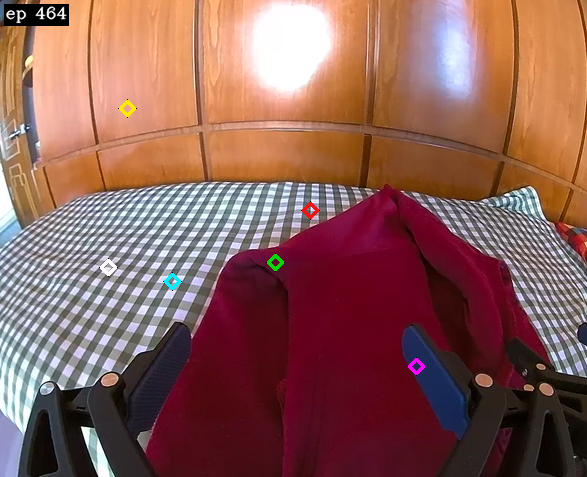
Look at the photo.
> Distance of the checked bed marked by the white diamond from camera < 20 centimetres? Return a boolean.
false
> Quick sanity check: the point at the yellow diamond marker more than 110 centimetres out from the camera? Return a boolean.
false
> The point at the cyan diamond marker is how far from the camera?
about 30.6 centimetres
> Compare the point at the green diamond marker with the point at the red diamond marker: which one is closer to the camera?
the point at the green diamond marker
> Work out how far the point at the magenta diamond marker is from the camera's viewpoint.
about 8.7 centimetres
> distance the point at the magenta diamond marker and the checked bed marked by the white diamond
about 41.1 centimetres
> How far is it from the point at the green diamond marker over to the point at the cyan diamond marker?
about 14.3 centimetres
